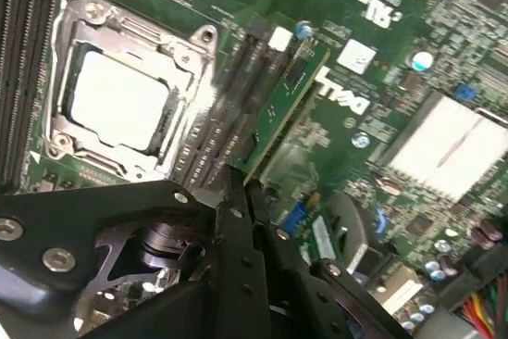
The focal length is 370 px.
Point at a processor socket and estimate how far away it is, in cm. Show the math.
Pixel: (129, 87)
Edge pixels: (52, 71), (206, 112)
Size in the image = √((206 − 52)² + (112 − 71)²) = 159 px
Actual size ≈ 8.1 cm
Depth = focal length × actual size ÷ size in the image = 370 × 8.1 ÷ 159 = 18.8 cm
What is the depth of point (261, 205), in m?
0.147
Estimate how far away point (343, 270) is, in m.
0.124
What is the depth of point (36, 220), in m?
0.080
